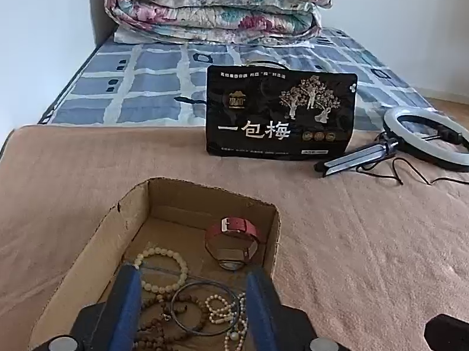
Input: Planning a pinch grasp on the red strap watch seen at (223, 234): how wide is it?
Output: ~5.8 cm
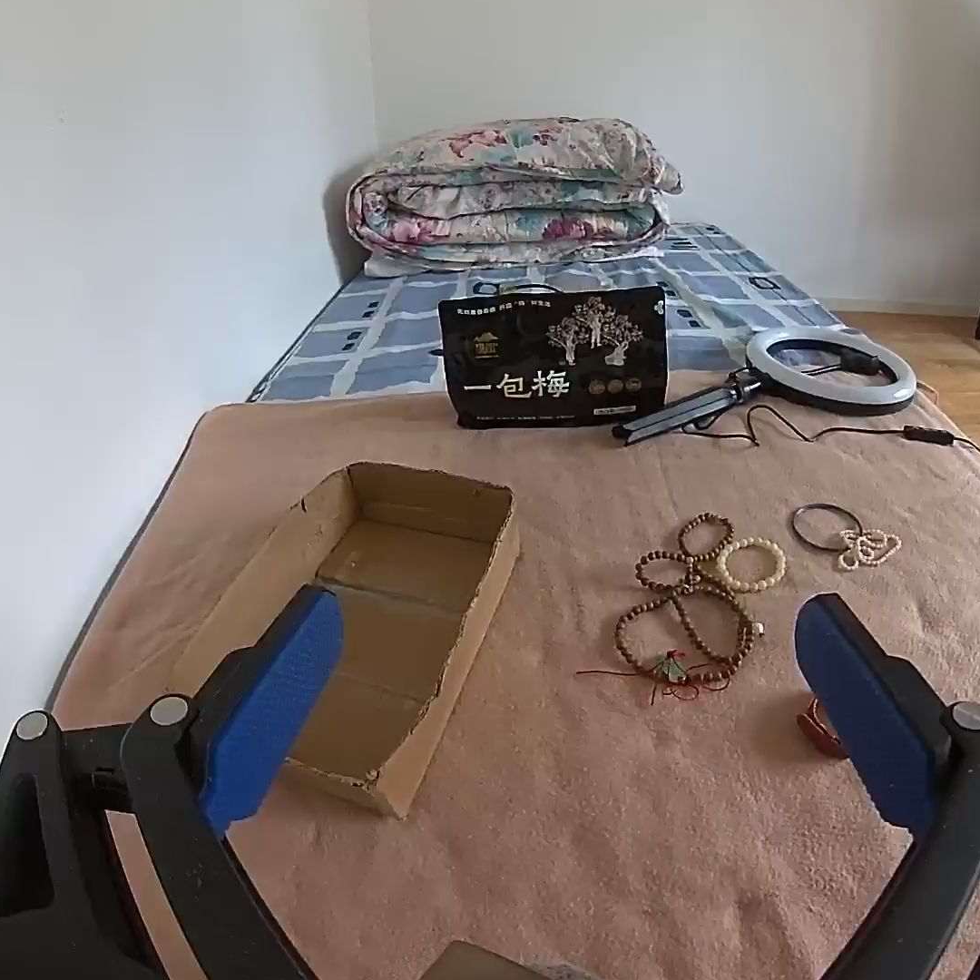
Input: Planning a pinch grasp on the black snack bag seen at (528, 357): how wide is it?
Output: ~14.4 cm
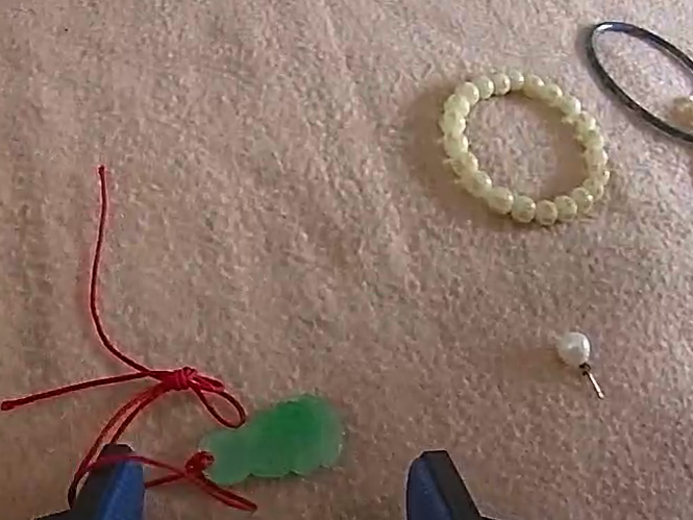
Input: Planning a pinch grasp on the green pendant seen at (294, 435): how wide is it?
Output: ~1.5 cm
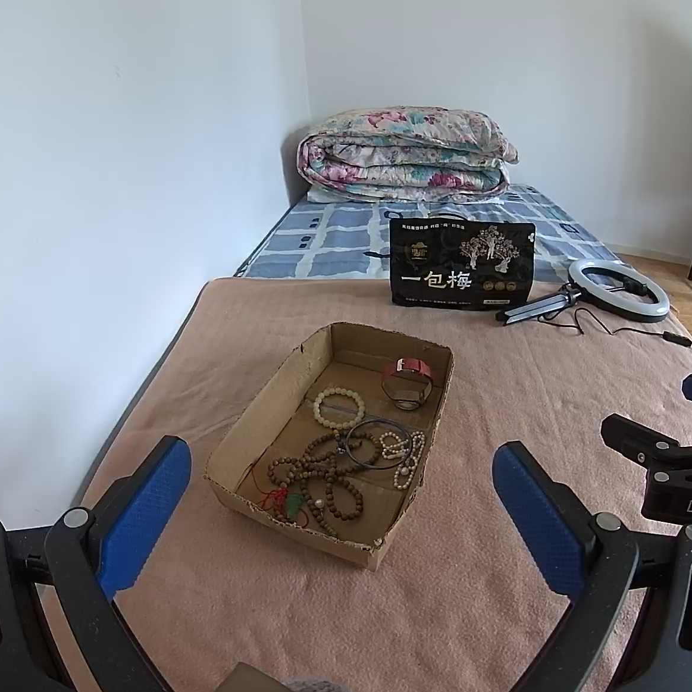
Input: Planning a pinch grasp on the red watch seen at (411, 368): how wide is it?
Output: ~5.6 cm
